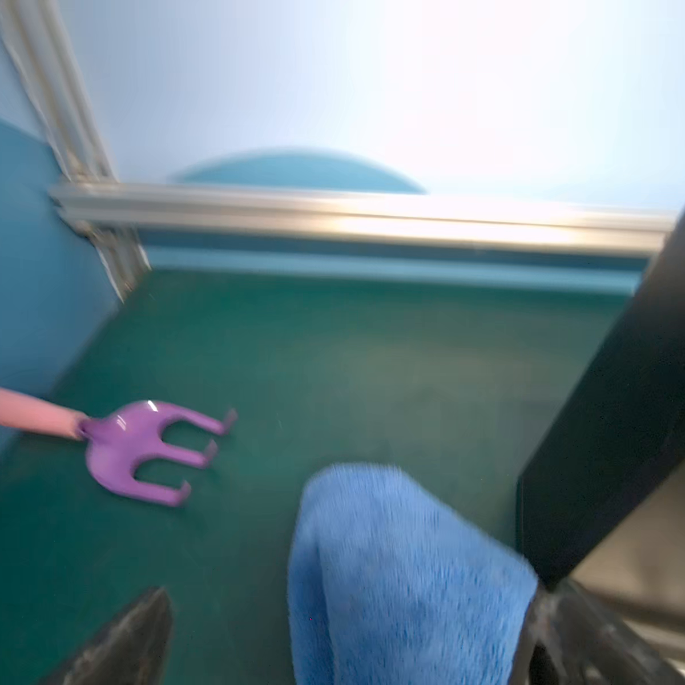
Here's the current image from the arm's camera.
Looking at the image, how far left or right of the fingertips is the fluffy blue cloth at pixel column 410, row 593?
Right by 0.018 meters.
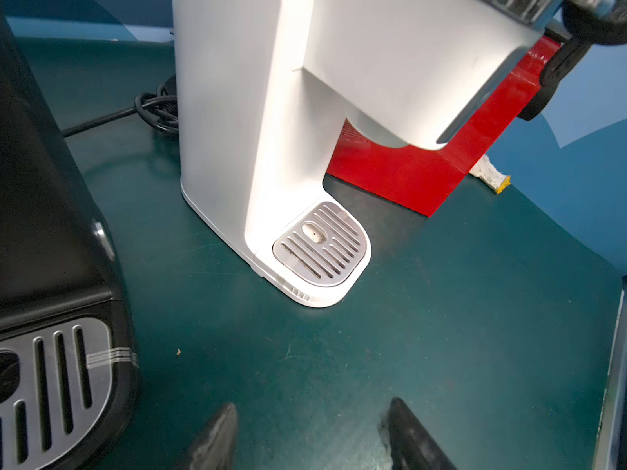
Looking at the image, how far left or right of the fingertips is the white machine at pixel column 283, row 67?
Left by 0.015 meters.
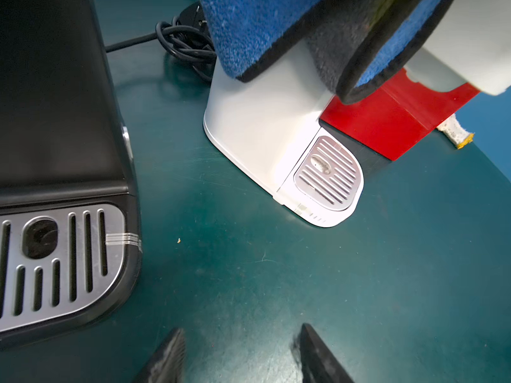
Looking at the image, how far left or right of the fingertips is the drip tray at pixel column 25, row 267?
Left by 0.137 meters.
